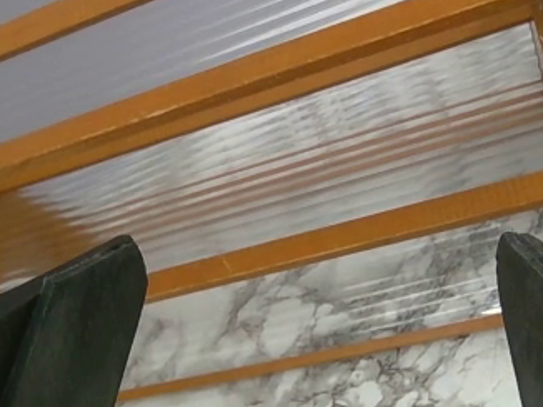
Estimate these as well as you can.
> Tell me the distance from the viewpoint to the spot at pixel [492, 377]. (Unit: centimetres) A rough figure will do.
about 49 cm
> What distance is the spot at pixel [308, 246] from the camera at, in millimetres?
about 418 mm
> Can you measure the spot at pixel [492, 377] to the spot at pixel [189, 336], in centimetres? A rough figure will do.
about 28 cm
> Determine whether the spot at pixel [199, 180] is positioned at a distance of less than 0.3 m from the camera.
no
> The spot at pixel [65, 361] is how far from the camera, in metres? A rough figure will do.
about 0.11 m
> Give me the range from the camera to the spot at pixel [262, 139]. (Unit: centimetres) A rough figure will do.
about 67 cm
